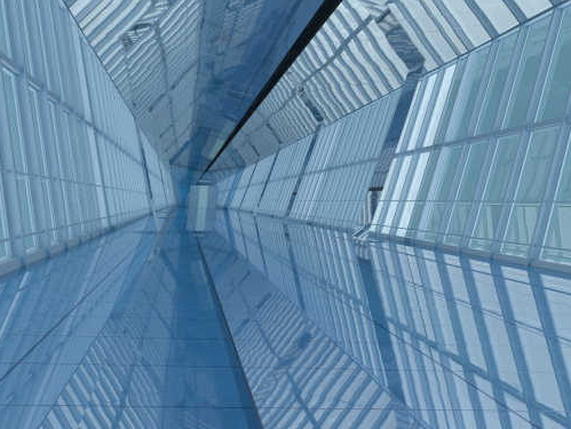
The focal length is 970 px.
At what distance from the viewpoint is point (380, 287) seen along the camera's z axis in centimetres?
1031

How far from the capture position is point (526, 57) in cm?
3701

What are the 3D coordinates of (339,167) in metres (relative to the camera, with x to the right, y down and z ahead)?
(2.13, -1.79, 40.72)

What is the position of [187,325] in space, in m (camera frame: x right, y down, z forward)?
(-0.59, 0.62, 6.69)

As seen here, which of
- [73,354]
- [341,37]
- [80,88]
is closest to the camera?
[73,354]

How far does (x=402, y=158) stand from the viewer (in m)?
24.3

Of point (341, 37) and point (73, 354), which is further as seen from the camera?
point (341, 37)

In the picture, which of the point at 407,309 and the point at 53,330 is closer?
the point at 53,330

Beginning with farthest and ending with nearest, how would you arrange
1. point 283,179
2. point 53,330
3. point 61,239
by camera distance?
1. point 283,179
2. point 61,239
3. point 53,330

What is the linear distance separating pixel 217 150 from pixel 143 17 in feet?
134

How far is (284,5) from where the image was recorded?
49.6ft

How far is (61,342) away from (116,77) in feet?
60.5

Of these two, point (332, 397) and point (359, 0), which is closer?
point (332, 397)

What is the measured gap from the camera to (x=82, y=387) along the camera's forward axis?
14.8 ft

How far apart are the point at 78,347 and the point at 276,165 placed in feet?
186

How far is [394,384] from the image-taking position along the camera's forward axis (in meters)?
4.79

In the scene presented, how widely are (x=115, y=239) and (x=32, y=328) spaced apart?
42.6 feet

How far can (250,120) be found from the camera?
37.4 meters

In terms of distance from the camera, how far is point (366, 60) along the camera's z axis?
22462 mm

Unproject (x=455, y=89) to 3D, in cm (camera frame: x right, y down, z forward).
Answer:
(713, -491, 4151)

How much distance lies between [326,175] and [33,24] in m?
29.3

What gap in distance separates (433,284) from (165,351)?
19.4ft

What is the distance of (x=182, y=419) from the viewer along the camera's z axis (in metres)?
3.94
